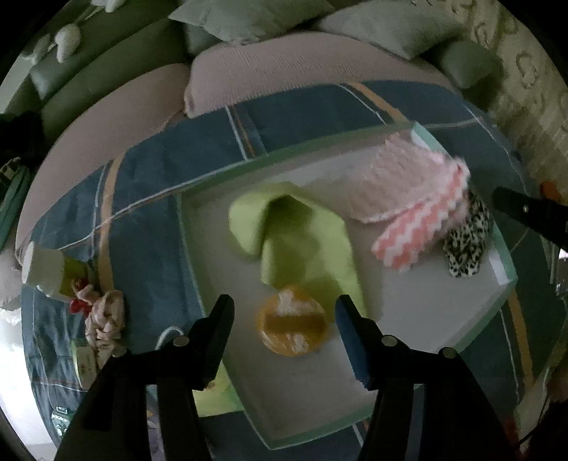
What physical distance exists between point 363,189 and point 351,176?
0.020 meters

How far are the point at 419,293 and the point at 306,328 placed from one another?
0.104 m

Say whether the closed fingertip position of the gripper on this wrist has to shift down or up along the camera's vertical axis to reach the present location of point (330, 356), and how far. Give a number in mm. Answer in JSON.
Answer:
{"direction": "down", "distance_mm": 52}

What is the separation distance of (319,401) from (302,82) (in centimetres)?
44.5

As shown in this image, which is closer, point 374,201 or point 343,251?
point 343,251

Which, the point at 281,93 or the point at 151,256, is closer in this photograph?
the point at 151,256

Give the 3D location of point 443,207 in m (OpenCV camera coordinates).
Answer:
(0.128, -0.029, 0.138)

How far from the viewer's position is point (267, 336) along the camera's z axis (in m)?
0.143

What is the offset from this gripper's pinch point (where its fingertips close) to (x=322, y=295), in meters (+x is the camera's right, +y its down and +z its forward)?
(0.031, 0.005, 0.033)

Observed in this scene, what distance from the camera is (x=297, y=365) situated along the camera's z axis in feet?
0.486

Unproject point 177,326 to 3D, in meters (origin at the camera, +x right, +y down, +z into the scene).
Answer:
(-0.092, 0.072, 0.165)

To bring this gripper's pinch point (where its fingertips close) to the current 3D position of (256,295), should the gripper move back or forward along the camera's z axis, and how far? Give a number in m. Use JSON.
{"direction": "forward", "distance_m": 0.039}

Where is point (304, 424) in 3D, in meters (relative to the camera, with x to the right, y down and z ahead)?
(0.017, 0.140, 0.126)

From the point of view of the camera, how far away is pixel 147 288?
178 mm

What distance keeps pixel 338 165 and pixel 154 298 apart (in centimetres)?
22.5

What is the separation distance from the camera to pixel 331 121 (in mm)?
243

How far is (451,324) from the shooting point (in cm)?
14.6

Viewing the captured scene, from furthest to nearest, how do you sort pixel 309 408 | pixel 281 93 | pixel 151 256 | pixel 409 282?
pixel 281 93 → pixel 151 256 → pixel 409 282 → pixel 309 408

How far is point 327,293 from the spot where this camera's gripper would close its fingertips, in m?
0.048

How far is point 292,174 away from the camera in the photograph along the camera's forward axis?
0.208 m

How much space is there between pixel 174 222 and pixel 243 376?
0.513 feet

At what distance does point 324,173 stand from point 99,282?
11.03 inches

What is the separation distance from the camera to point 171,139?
0.254 m

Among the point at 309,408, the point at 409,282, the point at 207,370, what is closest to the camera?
the point at 207,370

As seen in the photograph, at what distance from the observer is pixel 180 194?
0.177m

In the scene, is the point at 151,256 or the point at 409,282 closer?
the point at 409,282

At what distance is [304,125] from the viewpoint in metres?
0.241
